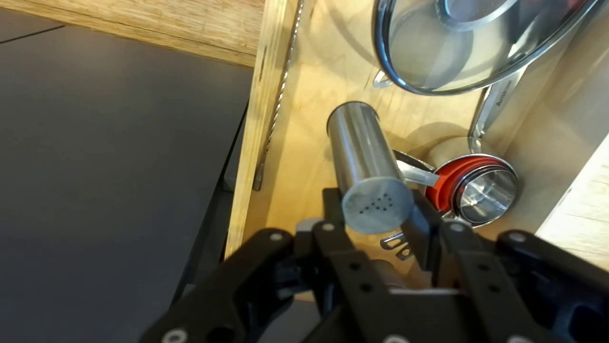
Q1. Give the depth of the silver cylinder @ 363,143 relative to the camera.
1. 1.137 metres
2. 0.614 metres
3. 0.179 metres
4. 0.331 metres
A1. 3. 0.179 metres

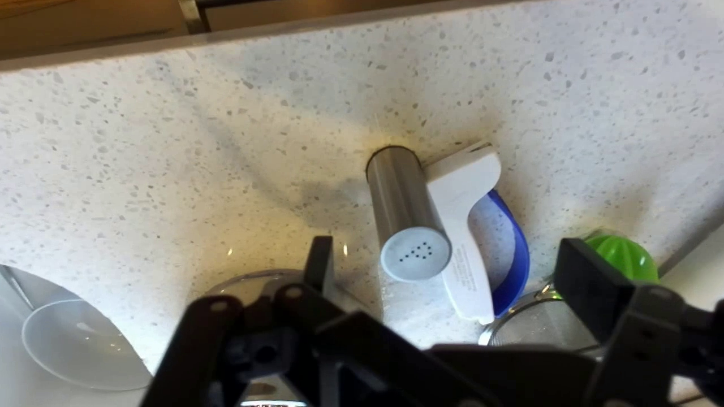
Q2. Give the depth of the cylinder @ 401,198 relative to the camera.
1. 0.420 metres
2. 0.204 metres
A2. 2. 0.204 metres

